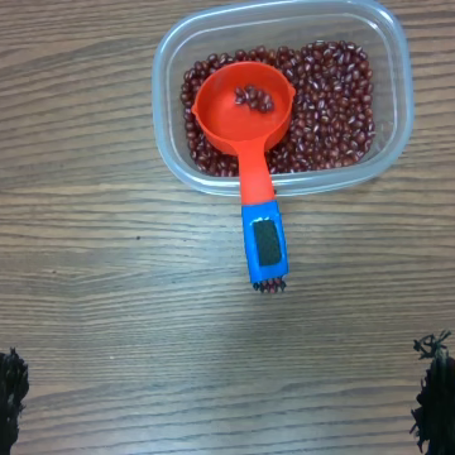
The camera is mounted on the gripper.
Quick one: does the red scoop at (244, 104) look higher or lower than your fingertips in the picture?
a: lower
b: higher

b

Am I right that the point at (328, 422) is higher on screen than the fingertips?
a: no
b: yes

a

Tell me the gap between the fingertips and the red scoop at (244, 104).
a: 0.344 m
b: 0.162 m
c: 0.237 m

c

